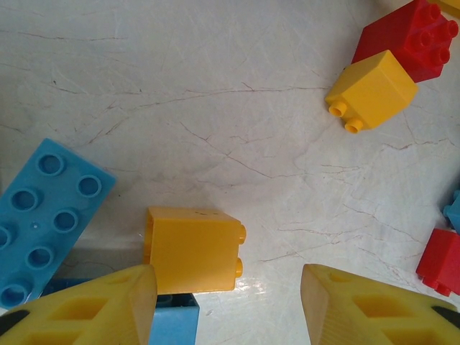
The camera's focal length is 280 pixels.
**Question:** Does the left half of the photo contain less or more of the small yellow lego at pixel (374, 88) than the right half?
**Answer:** less

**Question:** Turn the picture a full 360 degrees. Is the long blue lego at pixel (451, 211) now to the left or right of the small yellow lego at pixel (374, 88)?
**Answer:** right

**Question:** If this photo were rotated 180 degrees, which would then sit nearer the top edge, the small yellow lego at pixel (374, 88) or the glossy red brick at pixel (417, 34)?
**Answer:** the small yellow lego

